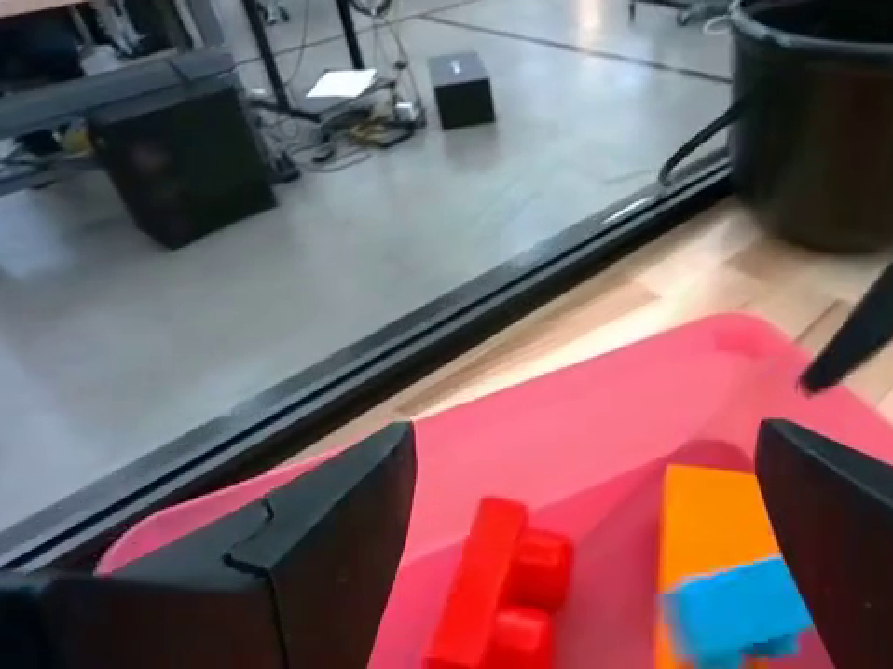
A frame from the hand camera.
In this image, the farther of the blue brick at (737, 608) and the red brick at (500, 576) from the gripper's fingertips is the red brick.
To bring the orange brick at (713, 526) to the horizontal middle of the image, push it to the left.
